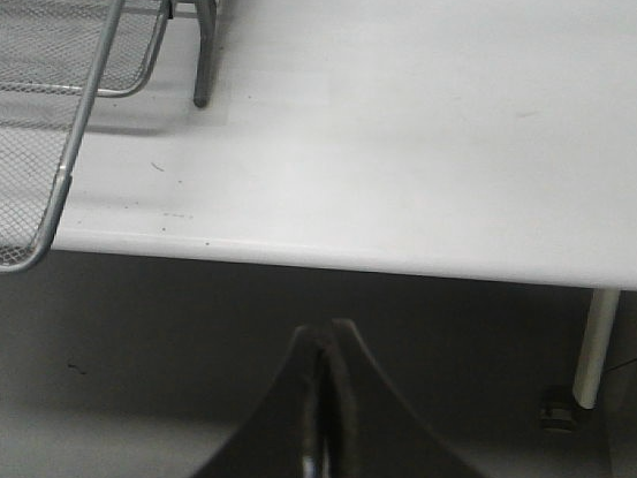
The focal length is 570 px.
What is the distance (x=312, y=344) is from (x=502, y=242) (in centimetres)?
30.5

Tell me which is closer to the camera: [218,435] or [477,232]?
[477,232]

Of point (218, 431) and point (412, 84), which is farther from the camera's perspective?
point (218, 431)

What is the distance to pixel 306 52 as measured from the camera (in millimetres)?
443

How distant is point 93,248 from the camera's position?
390 millimetres

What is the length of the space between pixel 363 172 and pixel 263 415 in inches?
13.07

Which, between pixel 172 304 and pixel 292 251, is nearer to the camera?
pixel 292 251

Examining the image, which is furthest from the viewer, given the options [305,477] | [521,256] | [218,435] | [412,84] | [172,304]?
[172,304]

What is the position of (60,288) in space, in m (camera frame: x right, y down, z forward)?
(-0.521, 0.099, 1.159)

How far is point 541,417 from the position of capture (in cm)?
105.1

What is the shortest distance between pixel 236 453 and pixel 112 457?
109.8 cm

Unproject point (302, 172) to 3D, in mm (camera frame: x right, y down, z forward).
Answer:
(-12, -48, 403)

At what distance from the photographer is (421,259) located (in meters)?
0.377

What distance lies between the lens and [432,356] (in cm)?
109.7

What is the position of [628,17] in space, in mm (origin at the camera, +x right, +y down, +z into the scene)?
(249, -178, 452)

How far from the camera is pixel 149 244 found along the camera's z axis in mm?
385

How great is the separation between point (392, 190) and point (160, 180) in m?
0.164

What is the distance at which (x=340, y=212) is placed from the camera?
0.390 metres

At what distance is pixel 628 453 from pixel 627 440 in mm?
20

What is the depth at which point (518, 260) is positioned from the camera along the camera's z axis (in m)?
0.376

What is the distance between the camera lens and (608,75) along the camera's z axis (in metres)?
0.431

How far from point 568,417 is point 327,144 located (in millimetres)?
874

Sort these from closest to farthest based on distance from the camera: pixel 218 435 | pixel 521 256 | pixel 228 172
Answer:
pixel 521 256 → pixel 228 172 → pixel 218 435
